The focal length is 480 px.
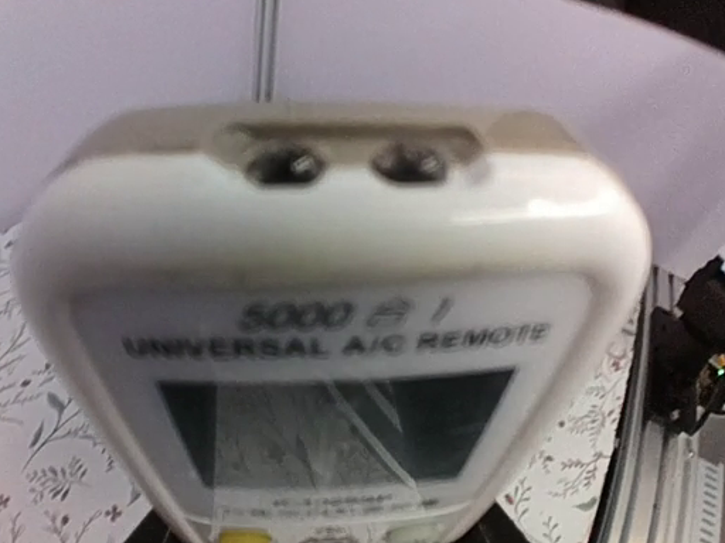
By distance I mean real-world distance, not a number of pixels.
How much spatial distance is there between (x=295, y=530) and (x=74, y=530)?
32.3cm

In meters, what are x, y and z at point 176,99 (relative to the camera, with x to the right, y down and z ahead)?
(-0.287, -0.267, 0.679)

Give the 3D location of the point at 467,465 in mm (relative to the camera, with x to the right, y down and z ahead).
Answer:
(13, 24, 56)

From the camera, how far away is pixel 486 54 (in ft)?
2.069

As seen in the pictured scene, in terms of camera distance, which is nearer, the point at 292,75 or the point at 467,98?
the point at 467,98

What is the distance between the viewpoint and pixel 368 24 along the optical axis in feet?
2.271

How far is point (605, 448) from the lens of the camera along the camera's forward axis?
40.5 cm

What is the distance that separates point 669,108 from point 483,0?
29.6cm

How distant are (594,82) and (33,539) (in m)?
0.783

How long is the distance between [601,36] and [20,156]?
0.765 m

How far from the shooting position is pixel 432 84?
69.5 cm

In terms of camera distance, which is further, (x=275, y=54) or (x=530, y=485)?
(x=275, y=54)

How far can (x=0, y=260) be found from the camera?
450 millimetres

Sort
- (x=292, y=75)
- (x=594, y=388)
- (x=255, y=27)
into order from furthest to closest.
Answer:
1. (x=292, y=75)
2. (x=255, y=27)
3. (x=594, y=388)

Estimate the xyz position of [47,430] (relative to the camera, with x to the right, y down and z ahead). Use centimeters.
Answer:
(-25.6, 13.5, 32.5)

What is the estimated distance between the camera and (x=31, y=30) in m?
0.416

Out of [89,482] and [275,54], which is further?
[275,54]

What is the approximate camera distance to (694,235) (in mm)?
600

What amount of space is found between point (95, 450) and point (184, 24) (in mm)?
595

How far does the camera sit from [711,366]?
49.4cm

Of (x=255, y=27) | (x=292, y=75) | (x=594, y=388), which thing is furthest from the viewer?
(x=292, y=75)

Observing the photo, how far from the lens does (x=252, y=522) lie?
0.201 ft

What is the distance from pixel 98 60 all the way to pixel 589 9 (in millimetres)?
652
